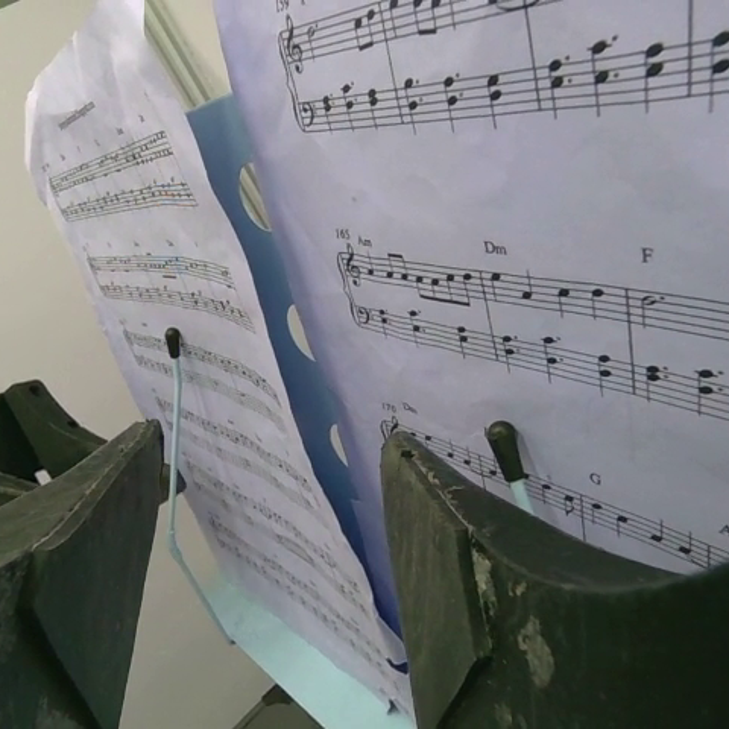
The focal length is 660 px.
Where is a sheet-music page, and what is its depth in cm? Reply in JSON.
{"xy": [114, 160], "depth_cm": 24.1}
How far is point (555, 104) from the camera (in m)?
0.103
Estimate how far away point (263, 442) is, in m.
0.252
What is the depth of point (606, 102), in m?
0.097
